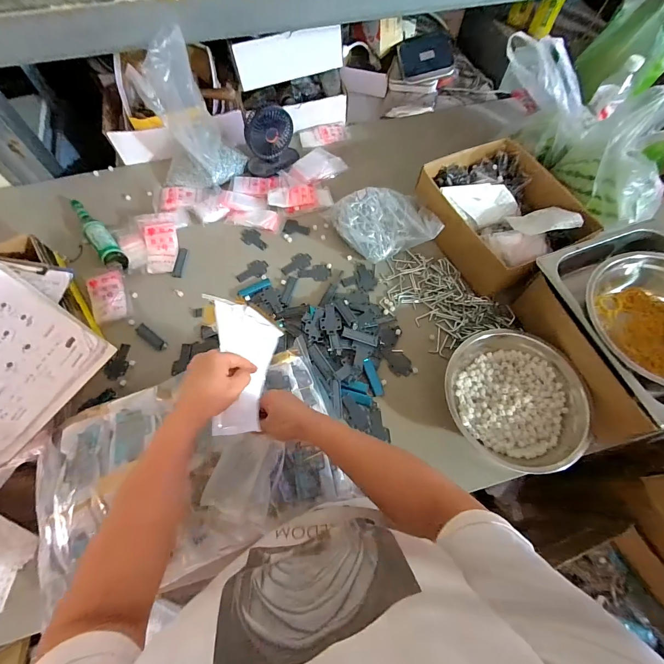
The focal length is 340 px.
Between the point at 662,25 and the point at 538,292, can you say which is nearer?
the point at 538,292

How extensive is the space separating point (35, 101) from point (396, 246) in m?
1.166

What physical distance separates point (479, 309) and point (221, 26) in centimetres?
83.1

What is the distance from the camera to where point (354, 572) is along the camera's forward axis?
0.275 m

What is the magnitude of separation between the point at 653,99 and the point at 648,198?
189mm

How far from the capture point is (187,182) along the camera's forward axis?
34.41 inches

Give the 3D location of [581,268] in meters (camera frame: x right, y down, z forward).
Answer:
(0.505, -0.128, 0.684)

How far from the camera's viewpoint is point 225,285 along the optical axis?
76.7cm

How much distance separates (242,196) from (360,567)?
0.831 m

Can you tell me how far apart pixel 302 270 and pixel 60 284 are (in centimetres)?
47.1

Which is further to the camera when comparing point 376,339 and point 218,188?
point 218,188

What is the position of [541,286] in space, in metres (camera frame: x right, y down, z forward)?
(0.396, -0.086, 0.639)

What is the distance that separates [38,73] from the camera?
1.008m

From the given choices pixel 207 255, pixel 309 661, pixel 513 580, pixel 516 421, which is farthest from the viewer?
pixel 207 255

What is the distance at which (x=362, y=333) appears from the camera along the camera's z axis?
0.690 m

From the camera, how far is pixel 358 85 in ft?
3.493

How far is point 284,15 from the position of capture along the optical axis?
0.762m

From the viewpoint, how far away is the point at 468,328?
710 mm

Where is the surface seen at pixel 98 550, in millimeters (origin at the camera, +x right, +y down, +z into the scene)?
(-223, 209, 322)

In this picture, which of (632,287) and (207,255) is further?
(207,255)

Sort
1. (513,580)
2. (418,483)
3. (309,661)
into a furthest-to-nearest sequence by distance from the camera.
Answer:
(418,483)
(513,580)
(309,661)

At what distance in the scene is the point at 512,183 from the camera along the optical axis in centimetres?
81.9

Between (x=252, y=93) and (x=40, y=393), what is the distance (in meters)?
0.907
